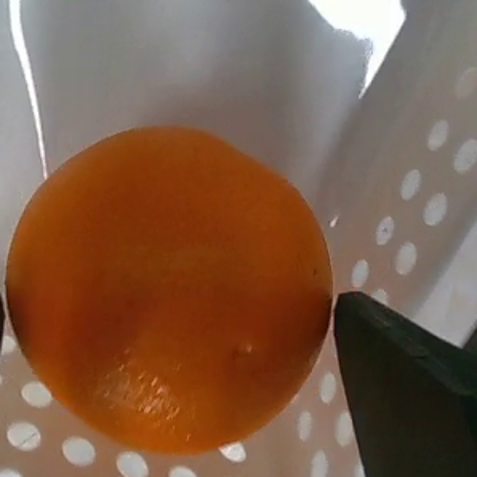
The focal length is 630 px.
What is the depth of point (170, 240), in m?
0.12
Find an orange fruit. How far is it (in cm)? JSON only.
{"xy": [170, 287], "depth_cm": 12.3}
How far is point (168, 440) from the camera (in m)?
0.13
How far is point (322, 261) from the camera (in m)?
0.14
